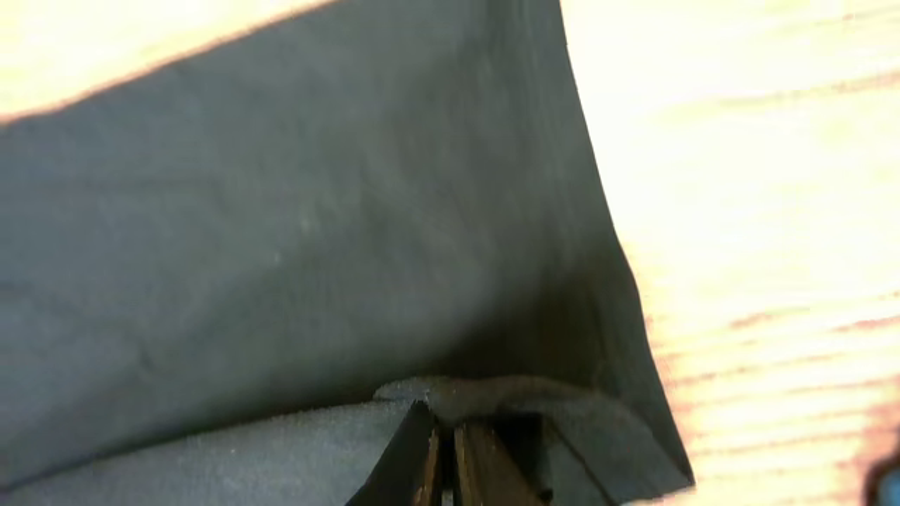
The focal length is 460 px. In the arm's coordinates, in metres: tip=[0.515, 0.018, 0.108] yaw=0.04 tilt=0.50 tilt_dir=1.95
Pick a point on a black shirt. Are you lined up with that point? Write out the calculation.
Black shirt: pixel (281, 253)
Where the gripper would land: (490, 338)
Offset right in the image ≈ -0.103 m
Offset up in the image ≈ 0.038 m
Image right, in the arm's axes = (cos(yaw), sin(yaw)) = (cos(0.04), sin(0.04)) = (0.999, 0.040)
Image up, in the arm's axes = (-sin(yaw), cos(yaw)) = (-0.040, 0.999)
Move = offset right × image right + offset up × image up = -0.103 × (0.999, 0.040) + 0.038 × (-0.040, 0.999) = (-0.104, 0.034) m
Target = tip + move = (0.515, 0.018) + (-0.104, 0.034) = (0.411, 0.052) m
Distance to move = √((-0.104)² + 0.034²) = 0.109 m
Lined up (within 0.02 m)? 0.109 ≥ 0.02, so no
